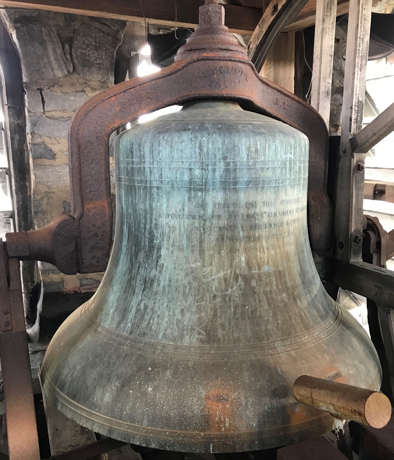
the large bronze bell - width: 104cm
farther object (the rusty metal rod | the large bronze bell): The large bronze bell
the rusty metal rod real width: 9cm
